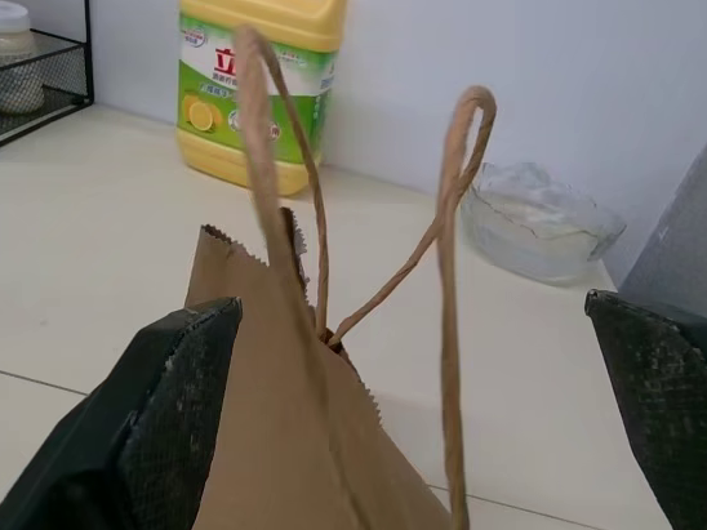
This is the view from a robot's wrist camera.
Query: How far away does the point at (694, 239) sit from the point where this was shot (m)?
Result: 0.540
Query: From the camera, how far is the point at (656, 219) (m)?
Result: 0.594
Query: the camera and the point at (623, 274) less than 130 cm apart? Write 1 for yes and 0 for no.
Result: 1
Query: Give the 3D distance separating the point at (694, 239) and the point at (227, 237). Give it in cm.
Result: 55.9
